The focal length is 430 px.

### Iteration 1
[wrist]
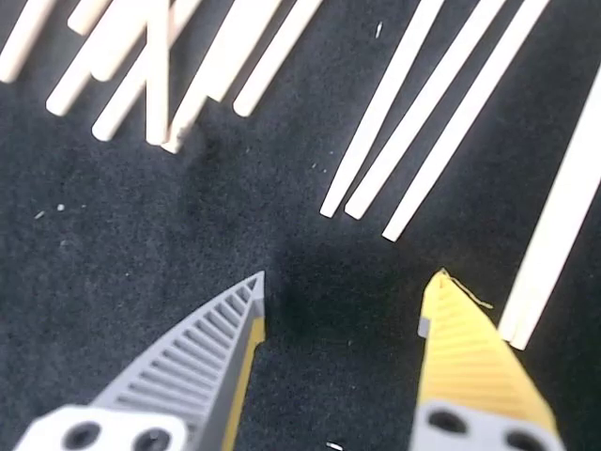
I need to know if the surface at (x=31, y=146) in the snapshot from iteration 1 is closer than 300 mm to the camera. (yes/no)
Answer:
Yes
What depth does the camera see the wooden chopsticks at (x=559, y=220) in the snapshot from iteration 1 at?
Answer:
129 mm

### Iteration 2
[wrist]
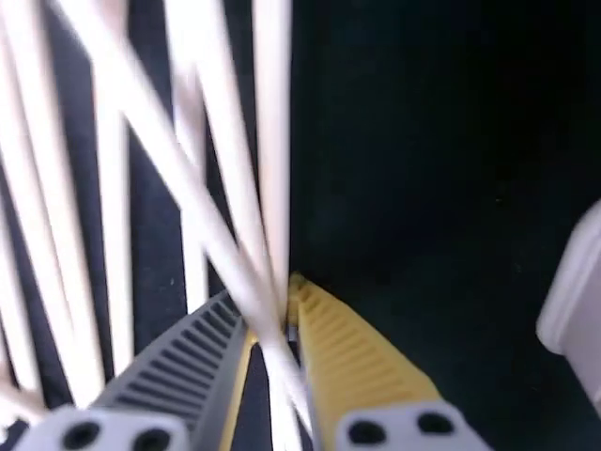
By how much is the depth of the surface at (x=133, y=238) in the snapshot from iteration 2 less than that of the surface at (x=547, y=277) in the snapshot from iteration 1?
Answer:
25 mm
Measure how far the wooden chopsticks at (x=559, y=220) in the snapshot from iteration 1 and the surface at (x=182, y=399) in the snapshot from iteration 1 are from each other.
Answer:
117 mm
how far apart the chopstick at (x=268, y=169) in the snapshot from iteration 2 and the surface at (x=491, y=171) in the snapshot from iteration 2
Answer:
51 mm
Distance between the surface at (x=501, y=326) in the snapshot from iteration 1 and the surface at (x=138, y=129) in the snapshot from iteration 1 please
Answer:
128 mm
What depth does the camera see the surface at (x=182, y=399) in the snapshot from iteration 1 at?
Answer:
82 mm
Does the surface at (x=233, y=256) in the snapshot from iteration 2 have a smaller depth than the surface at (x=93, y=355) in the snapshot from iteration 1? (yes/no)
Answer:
Yes
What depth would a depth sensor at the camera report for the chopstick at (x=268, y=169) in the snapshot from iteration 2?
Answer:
89 mm
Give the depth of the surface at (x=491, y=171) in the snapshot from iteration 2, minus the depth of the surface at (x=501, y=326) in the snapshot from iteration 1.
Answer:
-35 mm
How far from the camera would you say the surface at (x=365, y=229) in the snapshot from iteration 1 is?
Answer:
134 mm
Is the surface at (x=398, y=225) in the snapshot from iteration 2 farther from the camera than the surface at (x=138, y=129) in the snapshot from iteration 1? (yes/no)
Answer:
No
